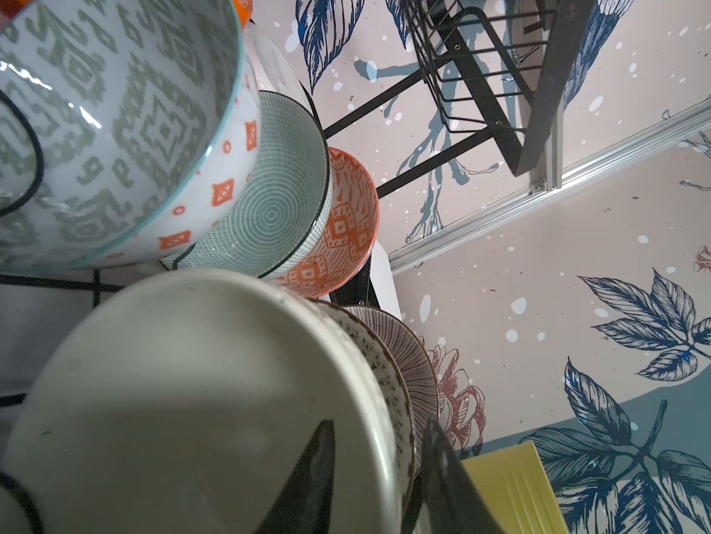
Measured from the camera, the closer of the surface at column 575, row 32 and the surface at column 455, row 209 is the surface at column 575, row 32.
Measured from the camera, the surface at column 54, row 36 is 0.132m away.
The depth of the surface at column 457, row 317 is 0.650m.
